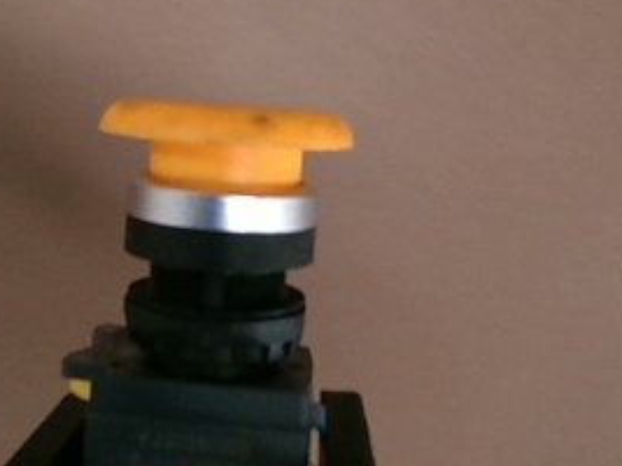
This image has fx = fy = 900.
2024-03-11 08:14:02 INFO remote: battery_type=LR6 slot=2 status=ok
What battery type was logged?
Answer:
The logged battery type is LR6.
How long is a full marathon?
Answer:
A full marathon is about 42.2 kilometres long.
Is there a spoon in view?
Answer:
No, there isn't.
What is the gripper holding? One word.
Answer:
Button
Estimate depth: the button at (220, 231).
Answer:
About 134mm.
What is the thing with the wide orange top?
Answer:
It is a mushroom-head push button.
